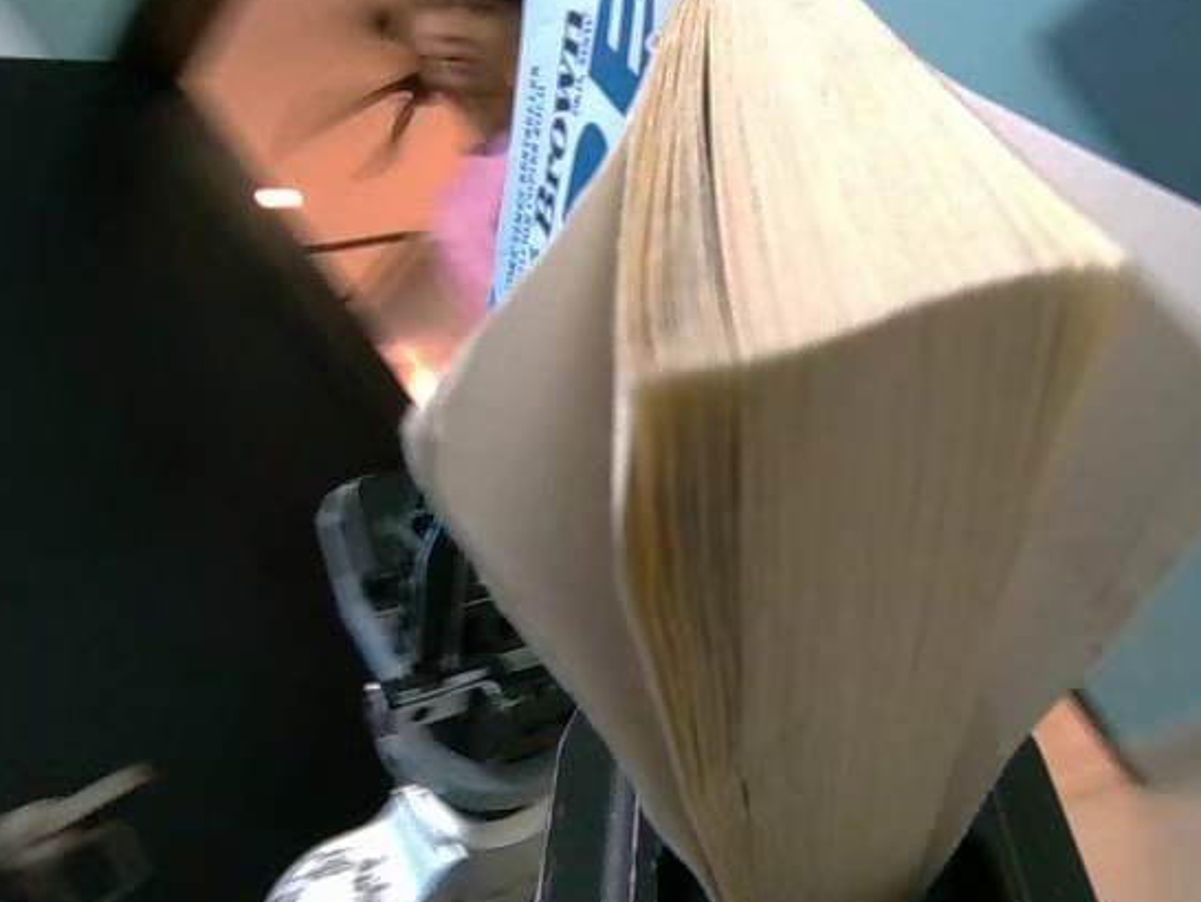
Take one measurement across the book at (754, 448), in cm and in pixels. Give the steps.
Physical size: about 4.8 cm
Endpoints: (508, 299), (1095, 655)
Size in the image = sqrt((1095 - 508)^2 + (655 - 299)^2) = 687 px
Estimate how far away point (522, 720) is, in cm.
25.2
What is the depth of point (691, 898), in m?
0.064
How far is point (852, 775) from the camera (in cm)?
6.0
